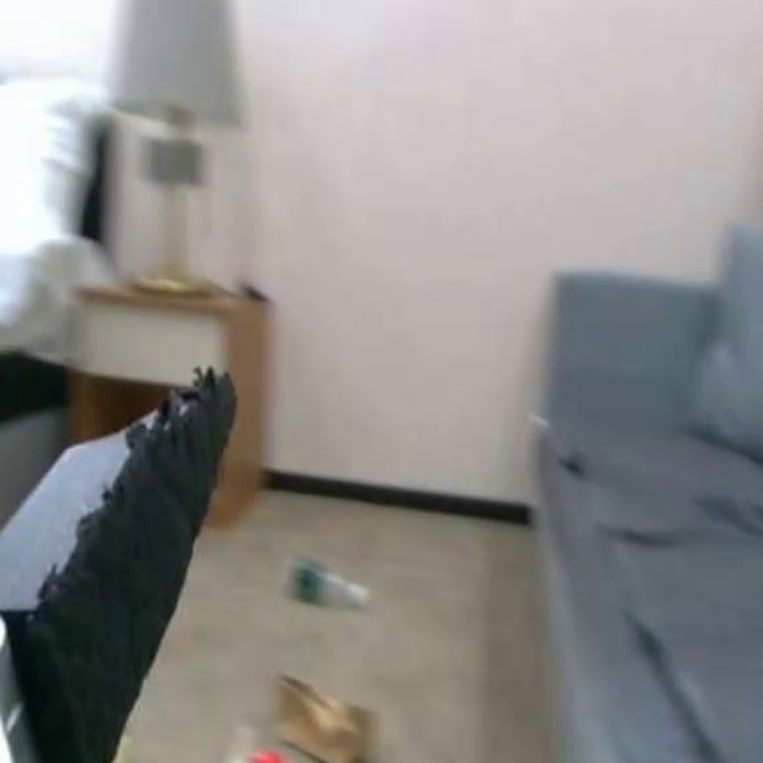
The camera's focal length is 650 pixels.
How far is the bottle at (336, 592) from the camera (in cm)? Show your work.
Actual size ≈ 17.0 cm
Edge pixels: (290, 574), (365, 604)
Size in the image = √((365 - 290)² + (604 - 574)²) = 81 px
Depth = focal length × actual size / size in the image = 650 × 17.0 / 81 = 136.4 cm
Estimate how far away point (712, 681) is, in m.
0.564
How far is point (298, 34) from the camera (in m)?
1.884
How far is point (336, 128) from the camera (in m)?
1.908
